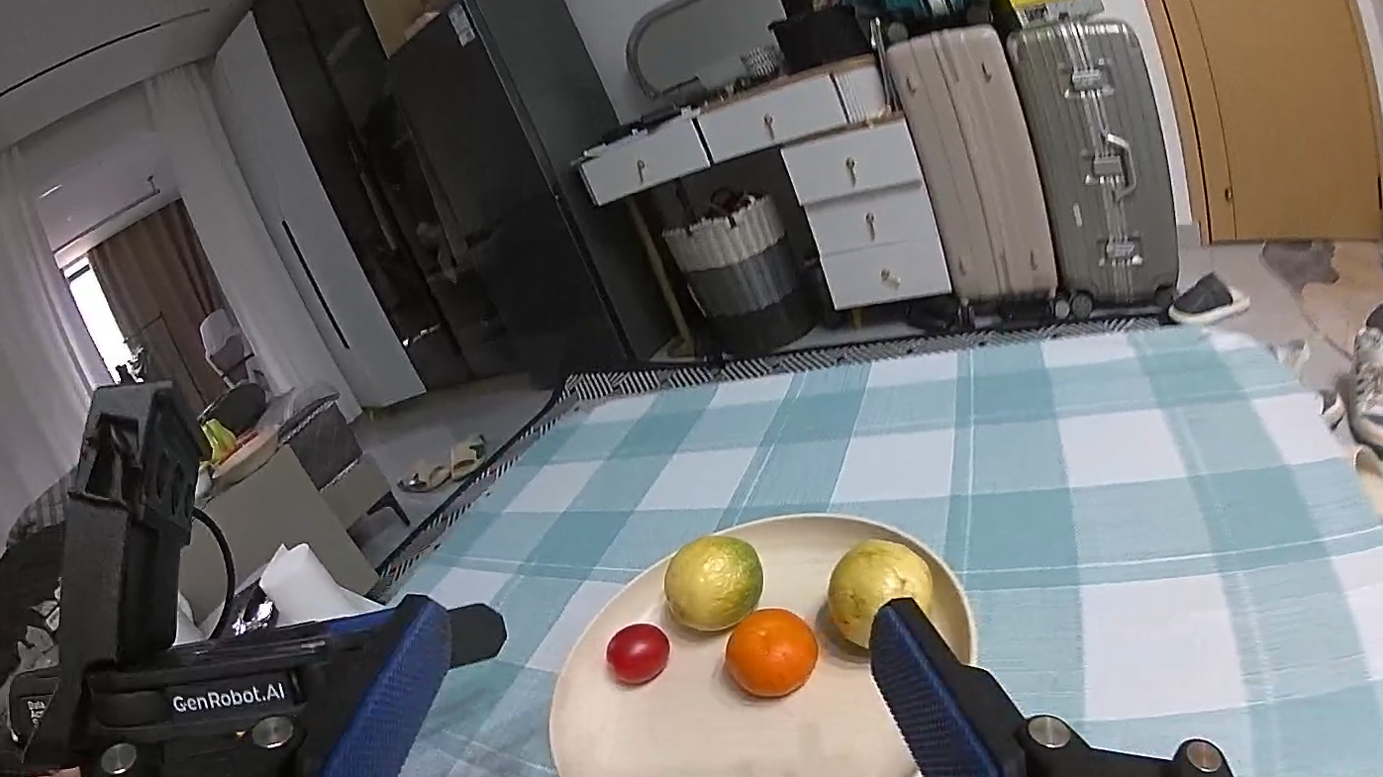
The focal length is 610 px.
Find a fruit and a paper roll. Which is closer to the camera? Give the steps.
Fruit: pixel (771, 652), depth ~ 28.8 cm
Paper roll: pixel (298, 585), depth ~ 63.8 cm
Comparison: 28.8 < 63.8
Answer: fruit
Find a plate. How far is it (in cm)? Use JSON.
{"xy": [689, 768], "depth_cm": 28.0}
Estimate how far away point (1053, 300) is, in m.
1.57
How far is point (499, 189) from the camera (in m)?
2.18
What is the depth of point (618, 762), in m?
0.29
